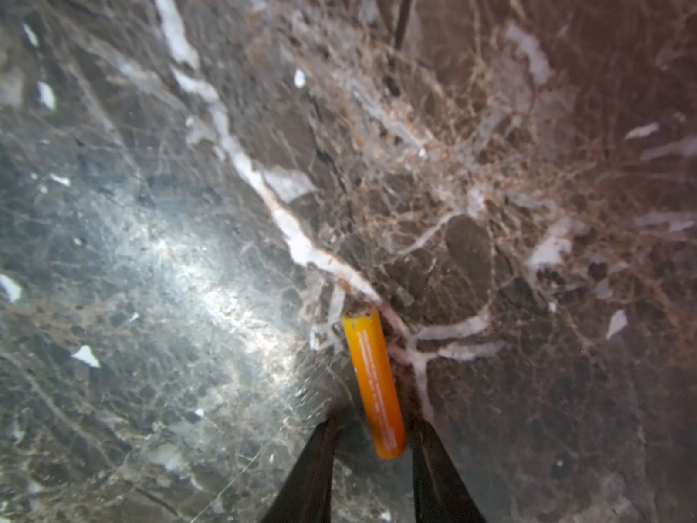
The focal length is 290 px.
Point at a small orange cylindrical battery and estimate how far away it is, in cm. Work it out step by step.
Location: (363, 329)
Edge pixels: (358, 311), (395, 457)
Size in the image = √((395 − 358)² + (457 − 311)²) = 151 px
True size ≈ 4.4 cm
Distance = focal length × true size / size in the image = 290 × 4.4 / 151 = 8.5 cm
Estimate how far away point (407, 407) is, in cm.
9.5
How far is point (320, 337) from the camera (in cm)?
9.0
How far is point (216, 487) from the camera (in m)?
0.103
